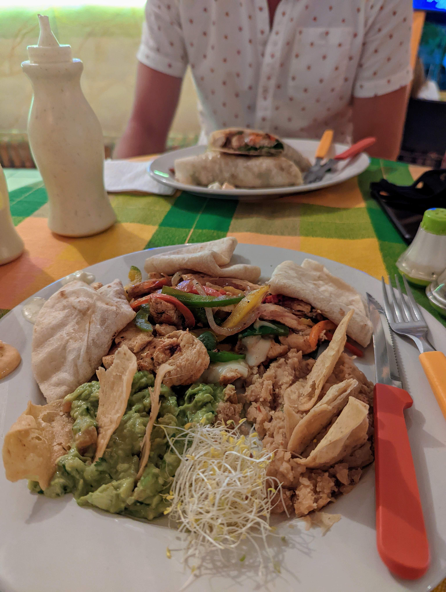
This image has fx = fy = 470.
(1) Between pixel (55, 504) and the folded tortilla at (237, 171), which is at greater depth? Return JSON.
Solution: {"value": "folded tortilla at (237, 171)"}
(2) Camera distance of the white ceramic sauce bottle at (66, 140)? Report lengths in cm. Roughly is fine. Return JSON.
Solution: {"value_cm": 46}
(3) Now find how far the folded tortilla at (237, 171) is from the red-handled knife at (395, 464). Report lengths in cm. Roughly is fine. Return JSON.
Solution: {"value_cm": 44}
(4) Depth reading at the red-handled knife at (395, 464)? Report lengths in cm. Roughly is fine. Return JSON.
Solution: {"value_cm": 28}
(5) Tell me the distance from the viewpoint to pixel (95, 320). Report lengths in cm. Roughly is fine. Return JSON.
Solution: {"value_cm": 36}
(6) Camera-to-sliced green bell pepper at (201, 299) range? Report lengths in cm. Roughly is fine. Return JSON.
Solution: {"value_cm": 38}
